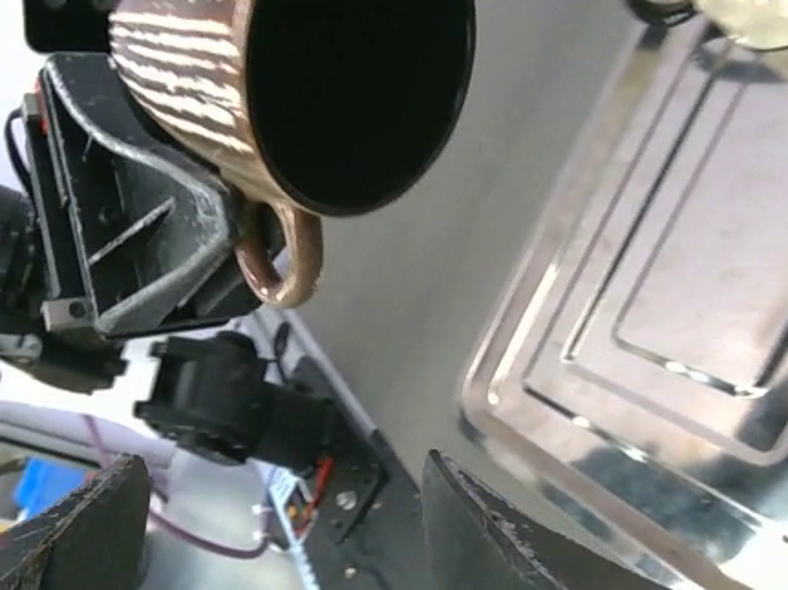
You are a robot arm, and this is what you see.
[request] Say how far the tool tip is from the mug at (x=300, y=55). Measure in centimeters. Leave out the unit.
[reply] 11.3
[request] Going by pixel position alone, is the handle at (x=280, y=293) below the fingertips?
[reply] no
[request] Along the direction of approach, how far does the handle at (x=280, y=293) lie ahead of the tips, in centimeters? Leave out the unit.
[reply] 5.2
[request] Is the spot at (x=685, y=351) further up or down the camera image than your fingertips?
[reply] up
